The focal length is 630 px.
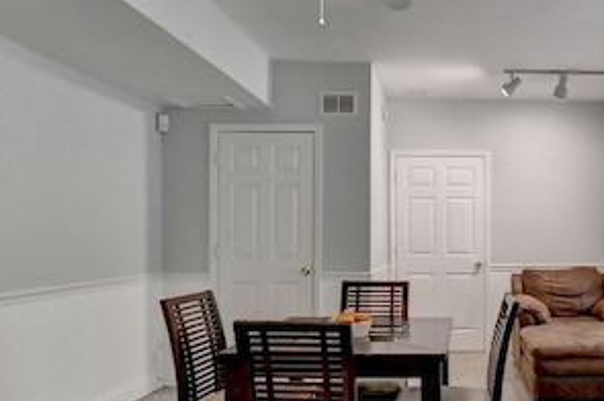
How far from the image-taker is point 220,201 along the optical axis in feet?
17.9

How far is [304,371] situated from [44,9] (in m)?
2.10

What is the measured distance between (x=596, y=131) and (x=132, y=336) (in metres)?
4.77

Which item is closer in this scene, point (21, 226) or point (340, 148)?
point (21, 226)

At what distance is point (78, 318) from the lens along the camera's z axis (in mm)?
4478

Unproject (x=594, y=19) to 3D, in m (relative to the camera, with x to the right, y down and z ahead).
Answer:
(1.88, -1.17, 3.75)

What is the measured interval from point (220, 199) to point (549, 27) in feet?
9.74

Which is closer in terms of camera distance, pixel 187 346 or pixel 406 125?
pixel 187 346

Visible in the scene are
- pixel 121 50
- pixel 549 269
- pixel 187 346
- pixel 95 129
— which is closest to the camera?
pixel 187 346

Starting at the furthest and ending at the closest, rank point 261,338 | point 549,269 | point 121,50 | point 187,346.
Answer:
point 549,269, point 121,50, point 187,346, point 261,338

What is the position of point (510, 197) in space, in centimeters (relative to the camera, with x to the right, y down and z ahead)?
(219, -3, 627)

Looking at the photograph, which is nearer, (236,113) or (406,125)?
(236,113)

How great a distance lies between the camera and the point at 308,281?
525cm

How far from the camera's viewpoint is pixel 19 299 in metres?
3.93

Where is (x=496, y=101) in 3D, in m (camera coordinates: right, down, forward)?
(2.05, -1.04, 6.32)

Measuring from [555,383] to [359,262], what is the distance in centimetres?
181

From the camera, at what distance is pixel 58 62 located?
4.25 metres

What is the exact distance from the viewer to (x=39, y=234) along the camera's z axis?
13.6ft

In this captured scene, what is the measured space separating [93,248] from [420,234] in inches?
125

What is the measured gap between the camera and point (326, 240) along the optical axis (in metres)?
5.23

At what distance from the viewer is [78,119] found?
4509 millimetres

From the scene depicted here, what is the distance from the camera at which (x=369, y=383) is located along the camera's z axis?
3458 millimetres

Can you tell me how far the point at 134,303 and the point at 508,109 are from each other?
157 inches
